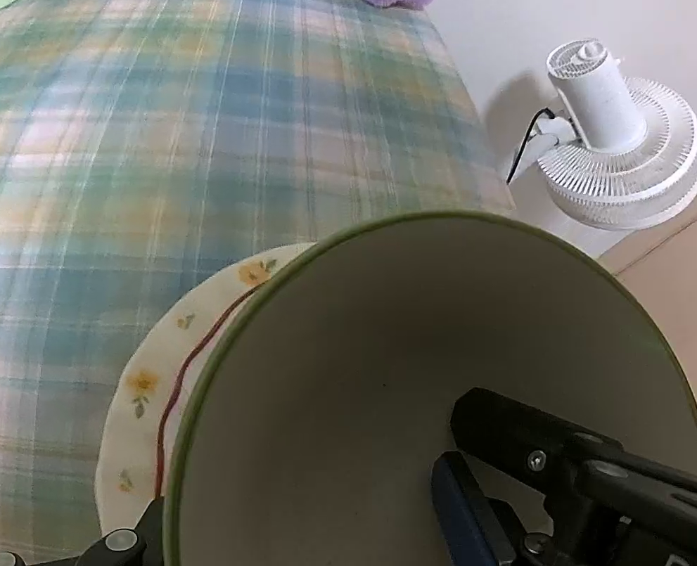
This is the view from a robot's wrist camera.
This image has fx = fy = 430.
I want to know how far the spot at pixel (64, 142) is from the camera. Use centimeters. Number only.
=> 22.2
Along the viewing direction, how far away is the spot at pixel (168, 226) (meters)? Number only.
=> 0.218
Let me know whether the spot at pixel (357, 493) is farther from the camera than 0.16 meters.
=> Nope
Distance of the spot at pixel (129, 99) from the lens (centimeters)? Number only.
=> 25.4
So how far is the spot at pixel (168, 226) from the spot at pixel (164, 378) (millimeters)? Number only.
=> 106
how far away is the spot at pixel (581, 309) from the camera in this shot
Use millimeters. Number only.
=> 102
